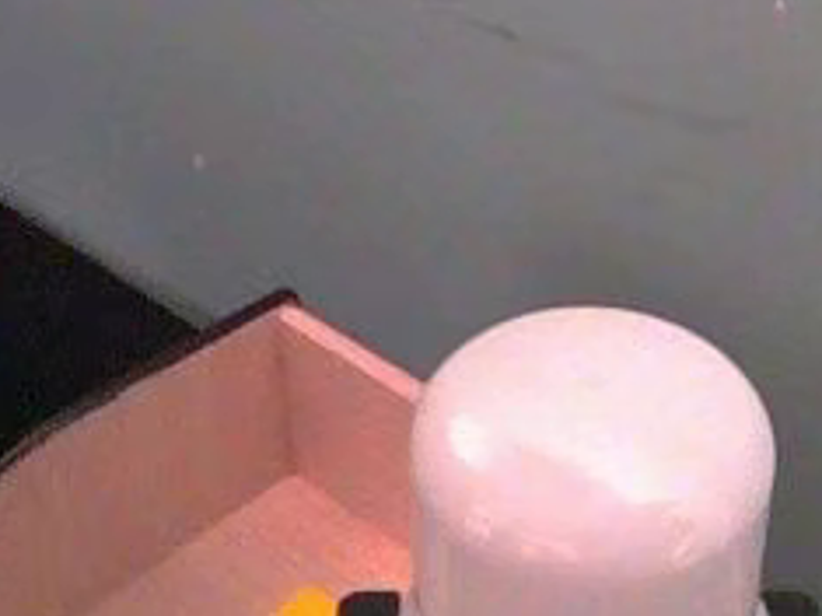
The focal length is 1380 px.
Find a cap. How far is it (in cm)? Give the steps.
Position in the image: (596, 456)
Endpoints: (417, 516), (764, 516)
Size in pixels = 764 − 417 = 347 px
Physical size ≈ 3.1 cm
Distance = focal length × physical size ÷ size in pixels = 1380 × 3.1 ÷ 347 = 12.3 cm
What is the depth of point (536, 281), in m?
0.419
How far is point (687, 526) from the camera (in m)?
0.118
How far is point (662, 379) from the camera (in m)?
0.129
